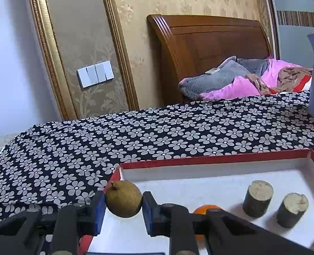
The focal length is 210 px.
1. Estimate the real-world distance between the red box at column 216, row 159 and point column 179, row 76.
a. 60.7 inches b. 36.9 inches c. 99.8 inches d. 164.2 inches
b. 36.9 inches
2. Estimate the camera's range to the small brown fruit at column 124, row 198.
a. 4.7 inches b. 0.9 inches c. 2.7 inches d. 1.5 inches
a. 4.7 inches
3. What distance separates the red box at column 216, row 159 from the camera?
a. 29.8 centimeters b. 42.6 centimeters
a. 29.8 centimeters
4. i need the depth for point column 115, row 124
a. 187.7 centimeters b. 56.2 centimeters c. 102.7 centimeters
b. 56.2 centimeters
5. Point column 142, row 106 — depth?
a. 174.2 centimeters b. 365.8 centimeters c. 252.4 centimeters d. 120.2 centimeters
d. 120.2 centimeters
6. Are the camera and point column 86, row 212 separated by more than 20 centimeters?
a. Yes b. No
b. No
